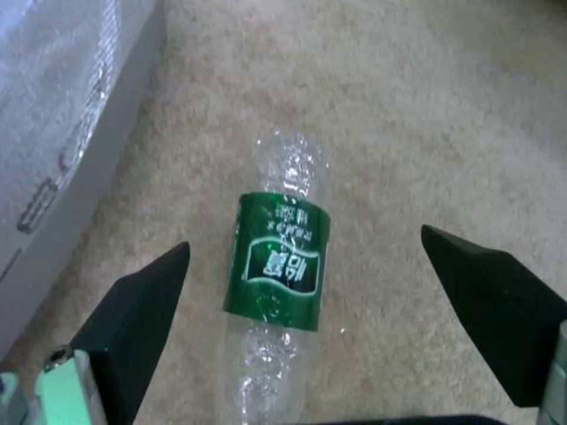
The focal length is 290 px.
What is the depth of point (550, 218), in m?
0.261
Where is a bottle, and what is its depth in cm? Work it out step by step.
Position in the image: (269, 341)
Endpoints: (230, 275), (321, 285)
Apparent size = sqrt((321 - 230)**2 + (285 - 275)**2) = 92 px
True size ~ 5.1 cm
Depth = focal length * true size / apparent size = 290 * 5.1 / 92 = 16.1 cm
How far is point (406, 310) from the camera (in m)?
0.218
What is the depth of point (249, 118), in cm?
24.0
